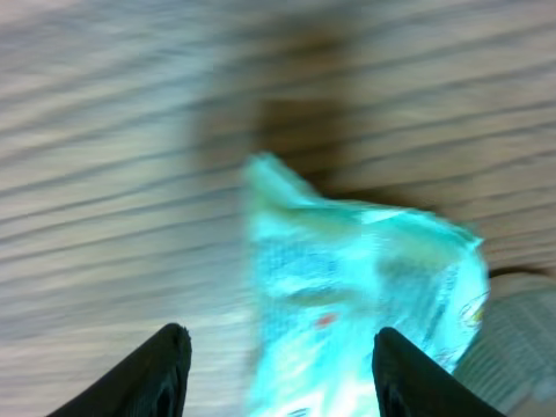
[INFO] the pale green crinkled plastic packet lateral side vs the fingertips: Right.
[INFO] gripper approach offset of the pale green crinkled plastic packet: 0.020 meters.
[INFO] Tool tip up/down in camera frame to the pale green crinkled plastic packet: Up.
